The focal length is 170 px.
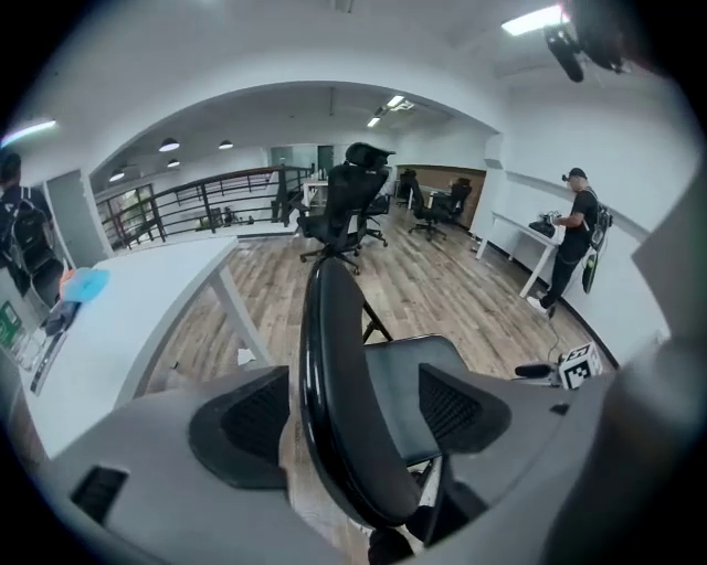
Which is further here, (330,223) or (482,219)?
(482,219)

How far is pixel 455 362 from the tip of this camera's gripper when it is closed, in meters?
0.60

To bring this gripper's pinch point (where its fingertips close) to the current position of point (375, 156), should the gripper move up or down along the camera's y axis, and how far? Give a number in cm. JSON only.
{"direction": "up", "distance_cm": 86.5}

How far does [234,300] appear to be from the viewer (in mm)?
486

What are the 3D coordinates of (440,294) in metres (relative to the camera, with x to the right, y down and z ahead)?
(0.825, 0.087, 1.558)

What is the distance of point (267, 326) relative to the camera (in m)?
1.11

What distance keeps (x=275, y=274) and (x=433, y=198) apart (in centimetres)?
380.6

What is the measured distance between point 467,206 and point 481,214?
574 millimetres

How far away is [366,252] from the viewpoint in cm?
217.7

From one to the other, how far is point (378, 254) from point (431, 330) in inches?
49.42

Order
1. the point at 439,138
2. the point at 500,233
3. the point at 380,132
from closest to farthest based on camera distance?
the point at 500,233
the point at 439,138
the point at 380,132

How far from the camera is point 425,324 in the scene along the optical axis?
1.23m

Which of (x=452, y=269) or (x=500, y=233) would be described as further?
(x=500, y=233)

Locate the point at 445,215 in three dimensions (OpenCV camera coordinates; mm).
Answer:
(1630, -1281, 2738)

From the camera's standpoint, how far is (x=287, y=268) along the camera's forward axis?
1735 millimetres

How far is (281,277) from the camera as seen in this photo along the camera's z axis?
5.245 ft

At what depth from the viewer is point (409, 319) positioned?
127.0 centimetres

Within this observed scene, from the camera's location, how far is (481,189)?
9.516ft

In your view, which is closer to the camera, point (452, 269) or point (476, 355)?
point (476, 355)

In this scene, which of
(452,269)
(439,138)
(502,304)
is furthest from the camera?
(439,138)

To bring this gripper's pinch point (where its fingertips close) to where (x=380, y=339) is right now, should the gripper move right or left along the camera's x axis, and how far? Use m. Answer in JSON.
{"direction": "right", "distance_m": 0.154}

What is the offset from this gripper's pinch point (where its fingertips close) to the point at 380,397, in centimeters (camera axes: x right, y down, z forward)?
(6.3, 28.5, 33.5)

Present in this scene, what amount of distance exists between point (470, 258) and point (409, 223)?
5.555 feet

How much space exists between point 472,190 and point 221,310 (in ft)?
16.20

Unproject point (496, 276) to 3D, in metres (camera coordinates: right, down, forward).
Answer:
(1.990, -0.127, 1.985)

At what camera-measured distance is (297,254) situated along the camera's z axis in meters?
2.01

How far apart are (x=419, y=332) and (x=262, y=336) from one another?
1.11m
